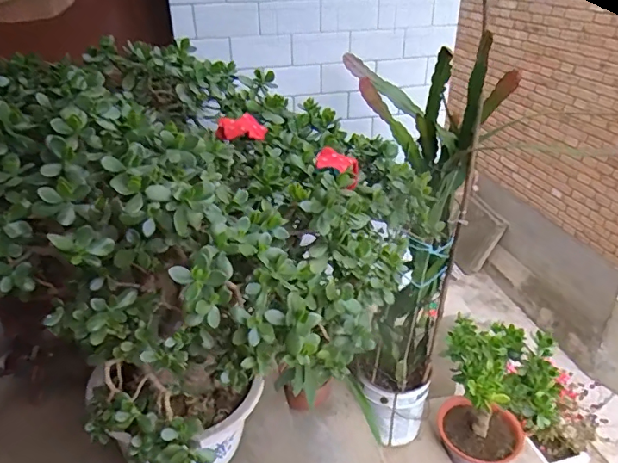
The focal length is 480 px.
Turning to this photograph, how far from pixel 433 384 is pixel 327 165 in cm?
150.8

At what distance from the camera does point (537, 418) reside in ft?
4.993

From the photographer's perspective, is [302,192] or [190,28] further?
[190,28]

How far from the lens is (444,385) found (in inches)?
83.21

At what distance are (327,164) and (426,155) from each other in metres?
0.574

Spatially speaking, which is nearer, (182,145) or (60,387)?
(182,145)

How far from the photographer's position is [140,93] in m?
1.113

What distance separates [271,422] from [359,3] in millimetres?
1334

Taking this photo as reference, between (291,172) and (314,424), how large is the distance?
107.2cm

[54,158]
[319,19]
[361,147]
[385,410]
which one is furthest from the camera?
[385,410]

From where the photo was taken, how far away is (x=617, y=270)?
8.141 feet

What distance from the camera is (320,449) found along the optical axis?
1.645m

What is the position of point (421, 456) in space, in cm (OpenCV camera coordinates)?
(40.8, 81.4, 174.9)

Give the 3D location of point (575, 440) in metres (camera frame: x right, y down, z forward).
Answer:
(1.145, 0.899, 2.081)

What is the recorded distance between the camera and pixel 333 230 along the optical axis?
2.805ft

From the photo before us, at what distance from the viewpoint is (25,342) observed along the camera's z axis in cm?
158.0

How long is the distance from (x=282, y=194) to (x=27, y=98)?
1.679 feet

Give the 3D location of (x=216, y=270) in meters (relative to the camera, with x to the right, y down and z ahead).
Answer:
(-0.134, 0.057, 0.704)

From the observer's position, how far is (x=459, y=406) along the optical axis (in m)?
1.820

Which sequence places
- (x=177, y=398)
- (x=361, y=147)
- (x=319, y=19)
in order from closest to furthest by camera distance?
1. (x=361, y=147)
2. (x=177, y=398)
3. (x=319, y=19)

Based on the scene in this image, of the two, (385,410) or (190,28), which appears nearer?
(190,28)

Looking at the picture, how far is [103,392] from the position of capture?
0.893 m

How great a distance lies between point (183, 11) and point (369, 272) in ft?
3.070
